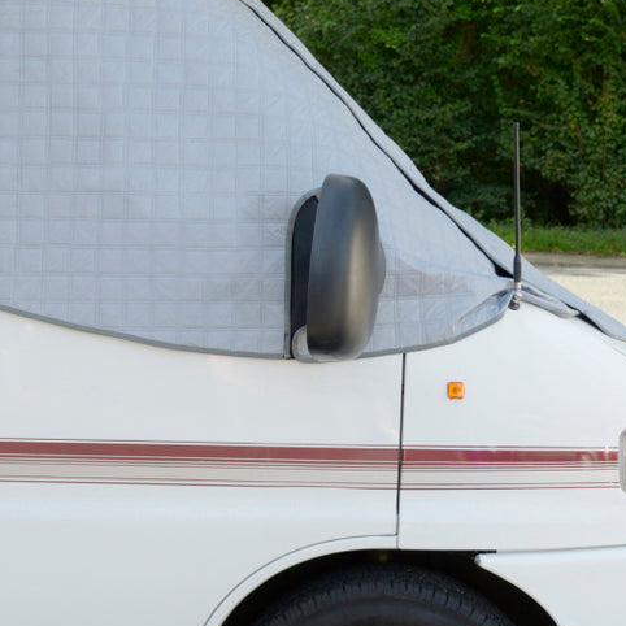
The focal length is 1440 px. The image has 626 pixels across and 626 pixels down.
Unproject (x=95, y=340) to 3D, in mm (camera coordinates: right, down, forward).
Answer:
(-491, 63, 3240)

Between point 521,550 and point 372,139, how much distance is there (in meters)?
1.03

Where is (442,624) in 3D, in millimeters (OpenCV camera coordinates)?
(297, 716, 3325)

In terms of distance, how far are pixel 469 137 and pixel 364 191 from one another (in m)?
21.1

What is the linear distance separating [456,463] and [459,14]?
21.3 m

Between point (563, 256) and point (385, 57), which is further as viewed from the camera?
point (385, 57)

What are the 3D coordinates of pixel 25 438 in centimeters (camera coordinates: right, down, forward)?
(-65, 28, 324)

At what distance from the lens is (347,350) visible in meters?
3.07

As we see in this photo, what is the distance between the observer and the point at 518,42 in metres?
22.9

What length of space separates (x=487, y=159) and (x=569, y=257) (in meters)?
4.36

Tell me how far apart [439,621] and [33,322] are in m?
1.15

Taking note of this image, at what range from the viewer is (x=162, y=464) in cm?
326

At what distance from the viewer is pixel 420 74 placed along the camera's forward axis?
78.7 ft

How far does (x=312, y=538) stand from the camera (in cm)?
329

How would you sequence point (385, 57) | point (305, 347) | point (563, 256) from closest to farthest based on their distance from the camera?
point (305, 347)
point (563, 256)
point (385, 57)

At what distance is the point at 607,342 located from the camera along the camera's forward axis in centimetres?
345

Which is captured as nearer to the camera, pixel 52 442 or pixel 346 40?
pixel 52 442

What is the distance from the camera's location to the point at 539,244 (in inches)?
828

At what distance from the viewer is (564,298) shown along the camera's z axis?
11.7ft

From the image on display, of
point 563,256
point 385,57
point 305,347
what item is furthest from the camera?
point 385,57

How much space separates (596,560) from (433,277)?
2.49ft

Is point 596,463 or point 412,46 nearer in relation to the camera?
point 596,463

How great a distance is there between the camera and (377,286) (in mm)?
3149
